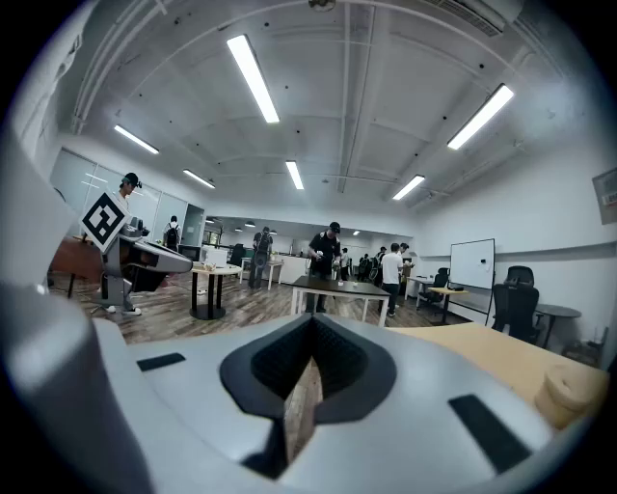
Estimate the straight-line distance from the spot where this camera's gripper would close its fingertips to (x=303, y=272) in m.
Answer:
4.473

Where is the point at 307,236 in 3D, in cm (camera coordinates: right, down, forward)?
(-28.0, -23.6, 533.5)

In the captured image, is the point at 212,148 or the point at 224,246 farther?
the point at 224,246

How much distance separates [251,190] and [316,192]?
245.3 cm

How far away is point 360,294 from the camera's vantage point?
159.9cm

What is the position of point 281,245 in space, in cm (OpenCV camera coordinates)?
(-123.8, 8.7, 542.1)

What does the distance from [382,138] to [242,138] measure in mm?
3108

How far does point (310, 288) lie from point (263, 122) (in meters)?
3.200

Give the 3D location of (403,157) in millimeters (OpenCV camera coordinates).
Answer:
(1984, -1913, 2681)

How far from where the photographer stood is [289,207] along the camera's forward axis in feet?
15.940

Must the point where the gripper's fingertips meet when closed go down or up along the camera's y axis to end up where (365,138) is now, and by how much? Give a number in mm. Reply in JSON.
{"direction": "up", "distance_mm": 2042}

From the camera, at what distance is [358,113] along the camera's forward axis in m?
1.762

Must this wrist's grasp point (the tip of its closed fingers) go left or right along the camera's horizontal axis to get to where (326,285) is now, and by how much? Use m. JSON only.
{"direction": "right", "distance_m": 0.159}

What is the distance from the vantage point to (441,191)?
2863 mm

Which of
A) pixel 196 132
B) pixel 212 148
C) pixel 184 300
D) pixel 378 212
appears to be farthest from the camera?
pixel 378 212

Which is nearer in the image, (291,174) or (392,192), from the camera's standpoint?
(291,174)

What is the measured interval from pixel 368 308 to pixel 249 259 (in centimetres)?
343.6

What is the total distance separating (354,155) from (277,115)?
1955 mm

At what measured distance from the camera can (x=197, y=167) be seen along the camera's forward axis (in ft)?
12.837

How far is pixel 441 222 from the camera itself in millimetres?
3238

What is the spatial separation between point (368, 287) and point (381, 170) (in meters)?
3.011

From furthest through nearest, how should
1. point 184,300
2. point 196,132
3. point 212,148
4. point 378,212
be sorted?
point 378,212
point 212,148
point 196,132
point 184,300

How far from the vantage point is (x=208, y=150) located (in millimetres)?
3135

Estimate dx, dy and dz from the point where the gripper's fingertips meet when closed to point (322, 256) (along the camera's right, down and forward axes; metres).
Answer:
(0.129, 0.149, 2.151)

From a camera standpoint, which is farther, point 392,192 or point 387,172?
point 392,192

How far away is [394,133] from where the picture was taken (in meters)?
2.122

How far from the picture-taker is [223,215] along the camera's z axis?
504.3 cm
